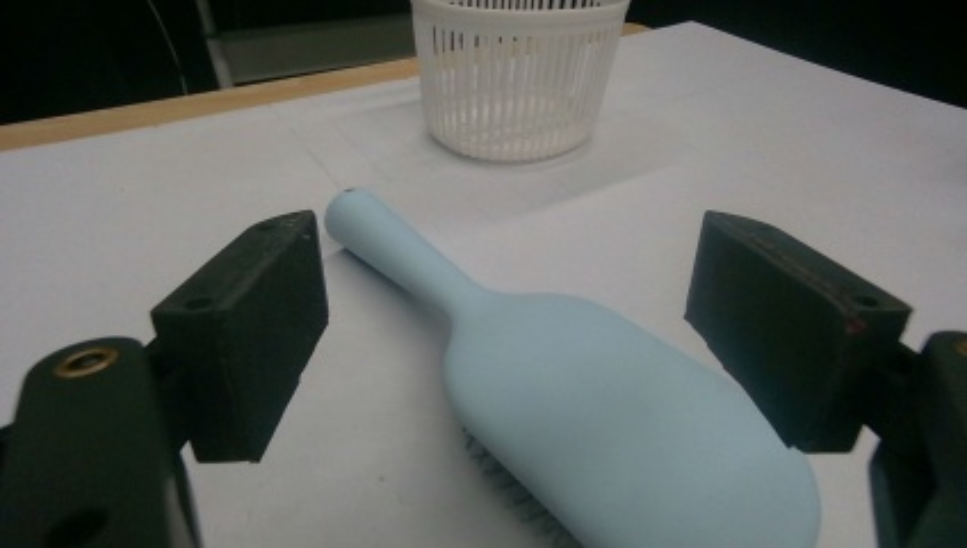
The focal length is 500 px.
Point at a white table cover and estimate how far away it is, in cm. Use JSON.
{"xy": [137, 229], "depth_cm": 25.9}
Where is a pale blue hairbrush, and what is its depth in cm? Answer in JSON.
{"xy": [591, 421], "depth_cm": 14.2}
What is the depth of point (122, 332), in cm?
20.7
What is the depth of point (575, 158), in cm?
34.2
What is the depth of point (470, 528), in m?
0.156
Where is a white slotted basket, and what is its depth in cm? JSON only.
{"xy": [518, 74], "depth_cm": 28.5}
